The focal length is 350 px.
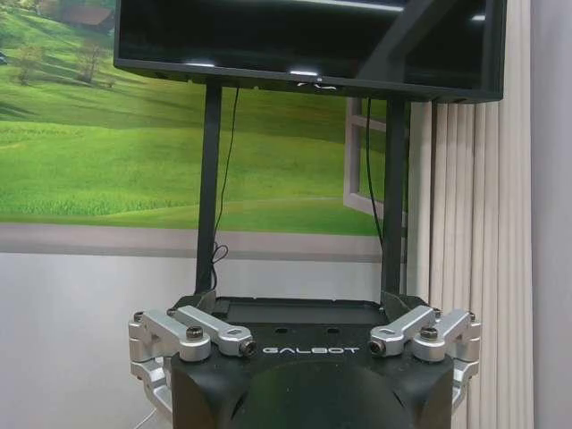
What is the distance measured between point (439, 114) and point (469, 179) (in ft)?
0.686

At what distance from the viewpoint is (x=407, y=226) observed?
3.587 ft

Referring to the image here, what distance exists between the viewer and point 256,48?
32.94 inches

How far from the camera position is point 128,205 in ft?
3.369

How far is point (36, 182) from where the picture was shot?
3.258 feet

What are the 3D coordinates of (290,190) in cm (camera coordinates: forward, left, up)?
(109.3, -3.0, 8.3)

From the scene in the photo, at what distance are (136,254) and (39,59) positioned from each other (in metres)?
0.625

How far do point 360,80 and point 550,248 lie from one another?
0.746 m

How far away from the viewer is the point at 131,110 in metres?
1.031

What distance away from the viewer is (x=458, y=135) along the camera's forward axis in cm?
101.9

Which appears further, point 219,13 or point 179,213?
point 179,213

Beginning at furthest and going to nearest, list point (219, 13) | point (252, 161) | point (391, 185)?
1. point (252, 161)
2. point (391, 185)
3. point (219, 13)

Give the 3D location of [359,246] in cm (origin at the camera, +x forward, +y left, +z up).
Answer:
(112.2, -25.1, -9.3)

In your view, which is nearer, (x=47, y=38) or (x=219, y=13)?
(x=219, y=13)

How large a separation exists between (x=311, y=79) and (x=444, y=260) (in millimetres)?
624

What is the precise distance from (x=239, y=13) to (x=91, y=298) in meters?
0.871

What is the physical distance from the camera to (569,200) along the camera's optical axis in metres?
0.966

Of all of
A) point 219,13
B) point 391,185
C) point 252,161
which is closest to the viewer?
point 219,13

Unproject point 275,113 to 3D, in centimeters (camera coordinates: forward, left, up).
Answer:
(108.8, 1.7, 32.5)

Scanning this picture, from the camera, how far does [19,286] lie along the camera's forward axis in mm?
986

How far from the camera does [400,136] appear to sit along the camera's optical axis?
0.992 metres

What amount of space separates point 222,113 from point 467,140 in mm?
732
